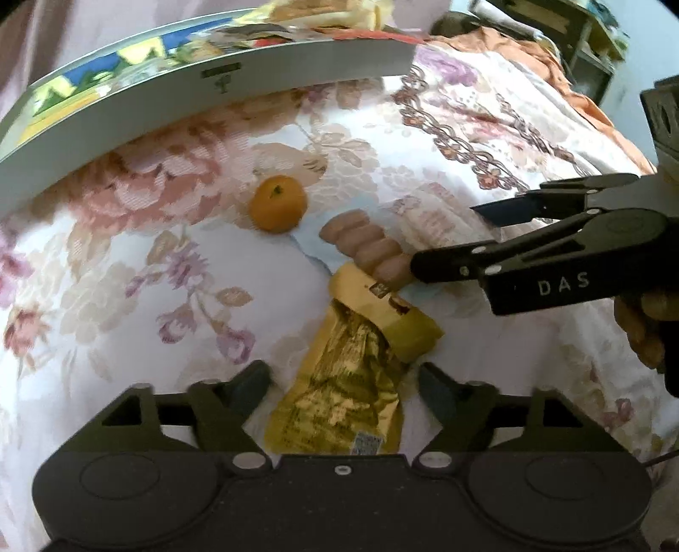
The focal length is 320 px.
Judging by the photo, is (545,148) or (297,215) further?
(545,148)

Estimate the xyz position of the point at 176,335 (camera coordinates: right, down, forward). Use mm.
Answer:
(-90, 23, 153)

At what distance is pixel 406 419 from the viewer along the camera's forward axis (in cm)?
14.5

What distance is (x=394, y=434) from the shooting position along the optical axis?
0.136m

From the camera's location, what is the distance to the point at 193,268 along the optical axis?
0.176 meters

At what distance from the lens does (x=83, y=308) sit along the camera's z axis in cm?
15.0

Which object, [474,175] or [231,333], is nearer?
[231,333]

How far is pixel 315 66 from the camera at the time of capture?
0.559 feet

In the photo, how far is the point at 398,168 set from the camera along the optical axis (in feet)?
0.814

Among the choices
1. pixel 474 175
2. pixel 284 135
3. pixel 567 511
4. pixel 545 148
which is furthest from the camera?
pixel 545 148

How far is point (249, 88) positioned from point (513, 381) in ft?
0.770

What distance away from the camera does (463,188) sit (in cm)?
24.8

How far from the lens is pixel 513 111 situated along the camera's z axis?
346 mm

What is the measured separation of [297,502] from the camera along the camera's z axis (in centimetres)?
4.8

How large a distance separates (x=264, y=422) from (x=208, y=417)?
0.072m

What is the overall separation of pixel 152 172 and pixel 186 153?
0.090 ft

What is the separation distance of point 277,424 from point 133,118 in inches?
7.04

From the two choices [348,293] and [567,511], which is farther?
[348,293]

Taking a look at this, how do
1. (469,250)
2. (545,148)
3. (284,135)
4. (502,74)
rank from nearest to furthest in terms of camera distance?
(469,250)
(284,135)
(545,148)
(502,74)

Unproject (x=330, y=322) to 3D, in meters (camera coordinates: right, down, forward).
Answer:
(-0.006, 0.015, 0.162)

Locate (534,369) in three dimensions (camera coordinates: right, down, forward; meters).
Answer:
(0.115, 0.046, 0.163)

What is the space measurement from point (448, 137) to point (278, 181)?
20.3 cm

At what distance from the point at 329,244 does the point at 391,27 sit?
217 millimetres
